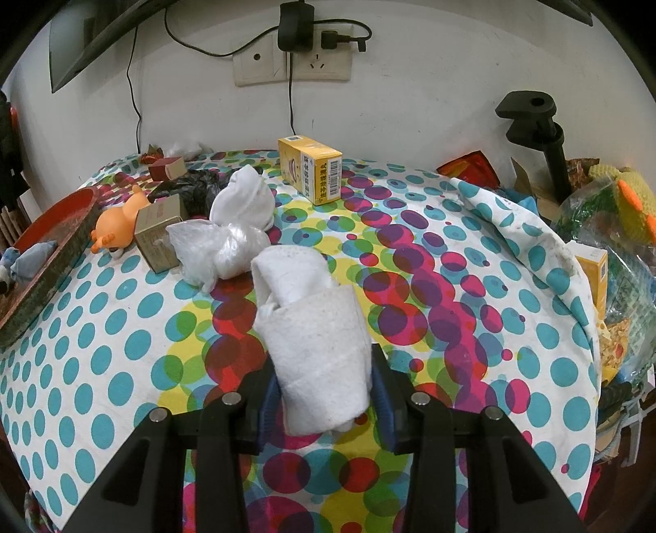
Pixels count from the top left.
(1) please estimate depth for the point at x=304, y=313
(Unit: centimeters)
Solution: 9.4 cm
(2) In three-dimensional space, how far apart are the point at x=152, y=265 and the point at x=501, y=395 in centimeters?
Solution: 26.6 cm
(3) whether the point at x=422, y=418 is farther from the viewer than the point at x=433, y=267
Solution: No
